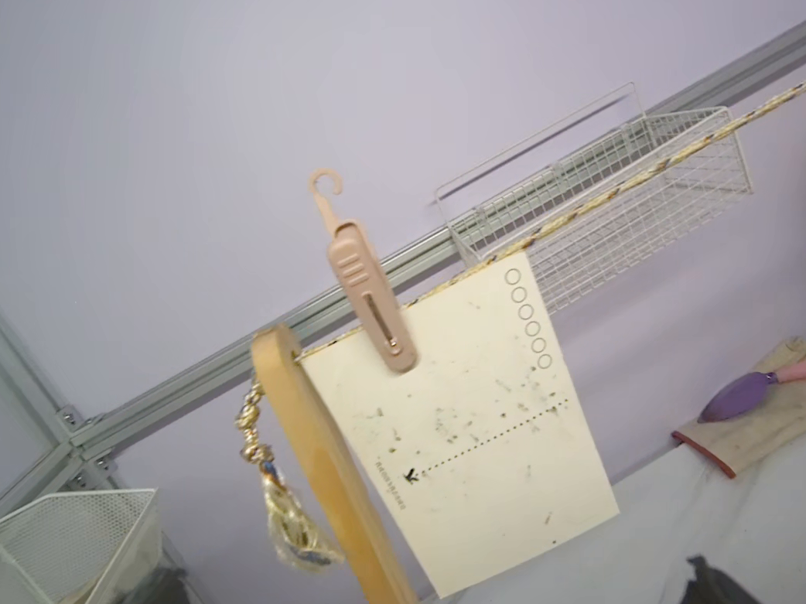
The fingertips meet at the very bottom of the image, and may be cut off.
Q: How far is it from the fingertips to the wooden post in cm?
A: 11.6 cm
